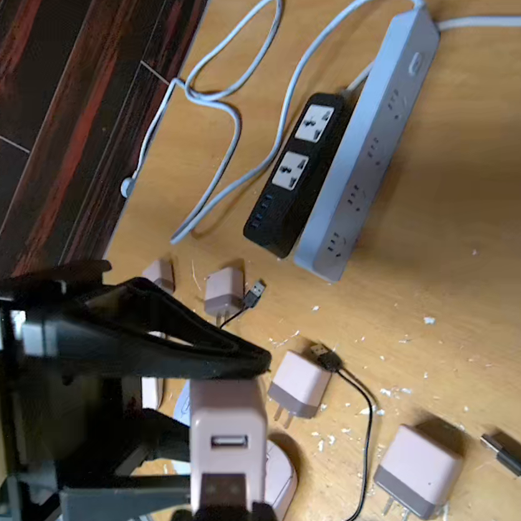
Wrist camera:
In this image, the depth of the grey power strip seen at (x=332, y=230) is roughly 36.6cm.
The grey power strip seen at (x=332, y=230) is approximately 4.9cm in width.
